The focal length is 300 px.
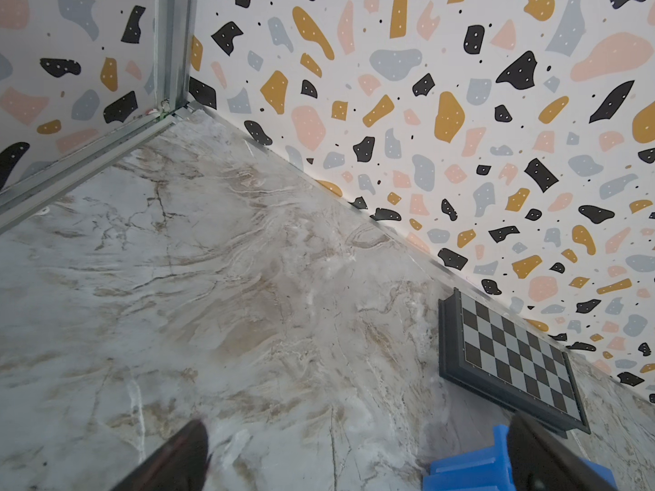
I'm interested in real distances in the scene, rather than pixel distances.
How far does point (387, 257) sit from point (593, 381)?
486 millimetres

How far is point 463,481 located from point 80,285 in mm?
376

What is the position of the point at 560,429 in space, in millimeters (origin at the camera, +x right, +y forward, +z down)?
(353, 413, 261)

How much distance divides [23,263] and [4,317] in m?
0.046

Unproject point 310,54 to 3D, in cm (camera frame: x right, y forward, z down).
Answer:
(-2.0, 41.7, -23.3)

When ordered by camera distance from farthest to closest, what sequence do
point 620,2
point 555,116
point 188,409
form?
point 555,116
point 620,2
point 188,409

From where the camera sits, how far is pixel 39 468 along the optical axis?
0.691 ft

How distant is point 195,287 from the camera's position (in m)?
0.323

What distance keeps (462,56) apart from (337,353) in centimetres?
36.3

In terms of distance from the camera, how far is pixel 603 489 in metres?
0.056

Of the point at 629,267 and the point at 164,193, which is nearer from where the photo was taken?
the point at 164,193

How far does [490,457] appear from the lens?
0.241 m

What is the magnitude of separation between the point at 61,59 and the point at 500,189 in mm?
548

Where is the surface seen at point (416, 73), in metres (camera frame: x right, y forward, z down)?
(0.116, 0.391, -0.204)

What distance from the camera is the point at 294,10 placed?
393 mm

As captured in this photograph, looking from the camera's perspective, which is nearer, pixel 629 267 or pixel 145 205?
pixel 145 205

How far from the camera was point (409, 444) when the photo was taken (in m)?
0.316

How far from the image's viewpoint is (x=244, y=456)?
0.256 meters

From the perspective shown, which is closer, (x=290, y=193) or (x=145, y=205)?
(x=145, y=205)

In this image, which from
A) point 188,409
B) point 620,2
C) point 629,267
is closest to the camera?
point 188,409

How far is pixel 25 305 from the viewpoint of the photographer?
0.260 metres

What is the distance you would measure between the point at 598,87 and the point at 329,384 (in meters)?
0.446

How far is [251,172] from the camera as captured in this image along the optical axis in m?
0.450
